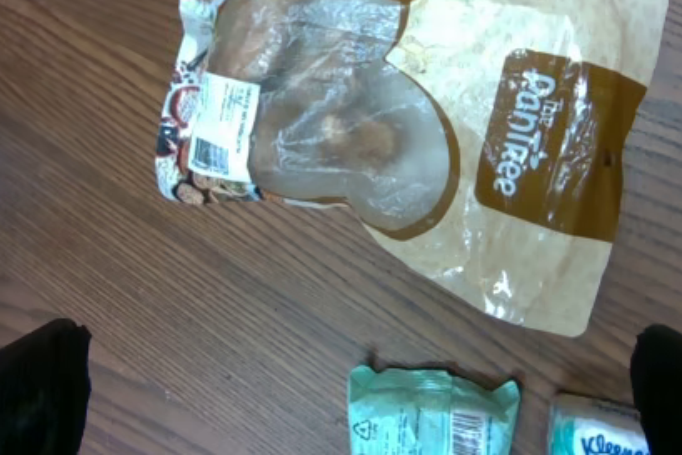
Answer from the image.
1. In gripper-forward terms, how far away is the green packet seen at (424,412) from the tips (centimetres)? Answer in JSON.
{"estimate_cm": 10.4}
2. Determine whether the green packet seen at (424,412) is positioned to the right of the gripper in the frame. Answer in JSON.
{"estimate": true}
